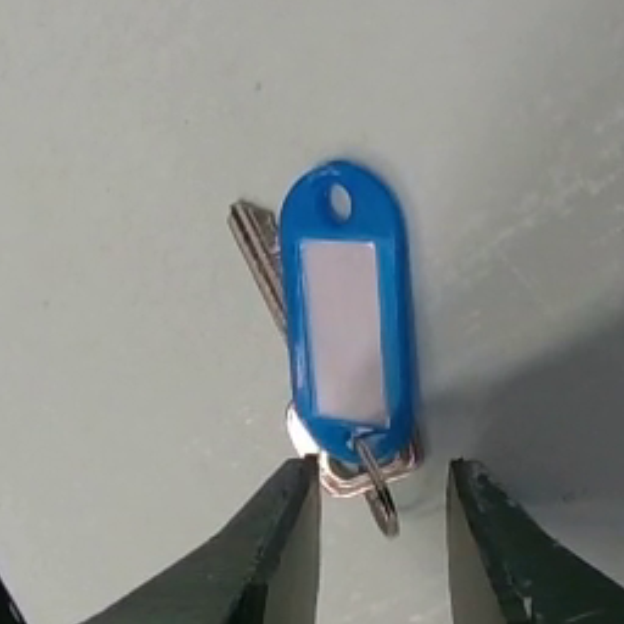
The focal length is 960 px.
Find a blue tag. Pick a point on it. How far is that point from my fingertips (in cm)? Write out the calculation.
Where the fingertips would meet: pixel (383, 474), depth: about 14.9 cm
Blue tag: pixel (340, 225), depth: about 14.9 cm
Forward = object depth - fingertip depth = 14.9 - 14.9 = 0.0 cm
Right of the fingertips: about -0.7 cm
Down from the fingertips: about -3.9 cm
Distance = sqrt(forward^2 + right^2 + down^2) = sqrt(0.0^2 + (-0.7)^2 + (-3.9)^2) = 4.0 cm
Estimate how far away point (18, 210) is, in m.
0.197
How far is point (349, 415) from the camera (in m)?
0.159
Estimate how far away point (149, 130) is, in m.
0.169
